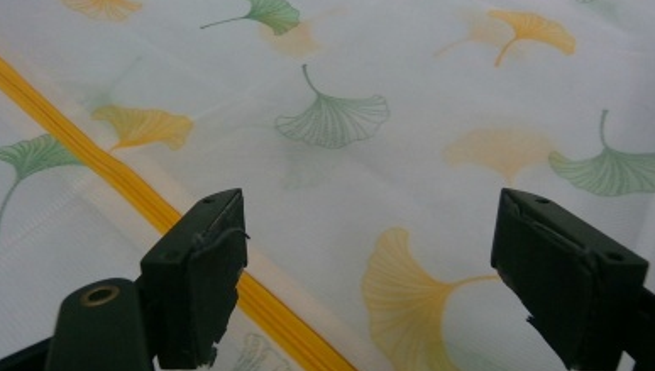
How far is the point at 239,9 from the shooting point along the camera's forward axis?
24.2 centimetres

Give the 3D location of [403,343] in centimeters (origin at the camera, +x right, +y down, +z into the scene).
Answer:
(2.7, 5.6, 13.0)

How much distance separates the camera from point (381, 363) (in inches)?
4.97

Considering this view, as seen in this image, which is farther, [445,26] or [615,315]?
[445,26]

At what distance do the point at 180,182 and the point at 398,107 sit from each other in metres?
0.11

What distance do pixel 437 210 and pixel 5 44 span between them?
0.26 metres

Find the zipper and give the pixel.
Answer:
[107,170]

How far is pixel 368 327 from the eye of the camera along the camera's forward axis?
0.13m

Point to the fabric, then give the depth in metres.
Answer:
(369, 158), 0.170 metres

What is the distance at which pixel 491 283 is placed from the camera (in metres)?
0.14

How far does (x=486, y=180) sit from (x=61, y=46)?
0.24 m

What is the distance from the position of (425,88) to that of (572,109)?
0.258 feet

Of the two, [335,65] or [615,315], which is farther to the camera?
[335,65]

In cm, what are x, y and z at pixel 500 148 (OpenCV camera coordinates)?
(8.3, -1.8, 17.5)

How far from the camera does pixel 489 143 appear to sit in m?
0.18

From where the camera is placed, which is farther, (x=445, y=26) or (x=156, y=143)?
(x=445, y=26)

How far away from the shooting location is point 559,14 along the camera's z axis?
243 mm

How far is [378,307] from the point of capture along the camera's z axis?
0.14 m

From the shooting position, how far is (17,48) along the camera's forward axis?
21.6cm
